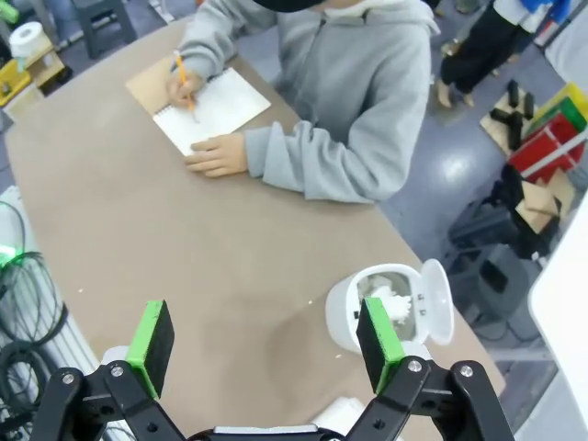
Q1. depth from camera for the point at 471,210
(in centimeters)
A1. 166.9cm or so.

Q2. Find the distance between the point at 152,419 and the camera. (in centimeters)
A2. The depth is 6.9cm.

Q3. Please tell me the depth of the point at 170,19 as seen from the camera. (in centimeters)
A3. Depth: 178.1cm.

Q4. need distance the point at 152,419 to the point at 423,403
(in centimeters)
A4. I'd say 7.8cm.

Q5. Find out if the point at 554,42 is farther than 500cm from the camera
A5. No

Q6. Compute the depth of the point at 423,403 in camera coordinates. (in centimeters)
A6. That's 8.9cm.

